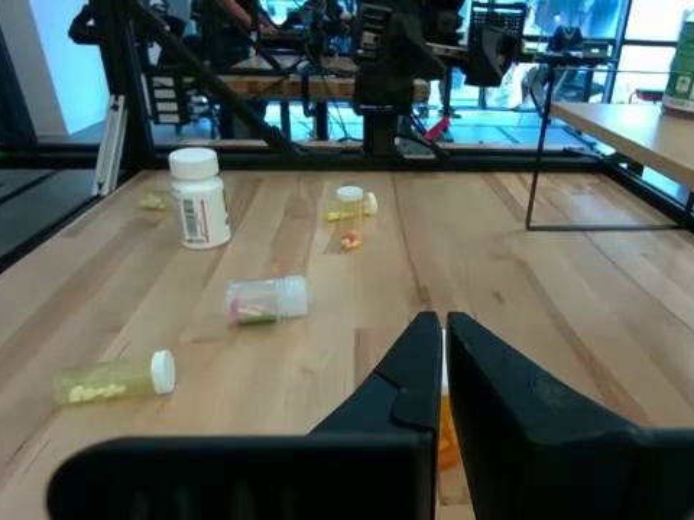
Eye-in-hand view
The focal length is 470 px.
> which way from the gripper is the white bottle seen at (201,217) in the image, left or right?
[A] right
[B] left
[B]
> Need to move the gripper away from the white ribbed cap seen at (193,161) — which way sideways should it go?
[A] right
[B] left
[A]
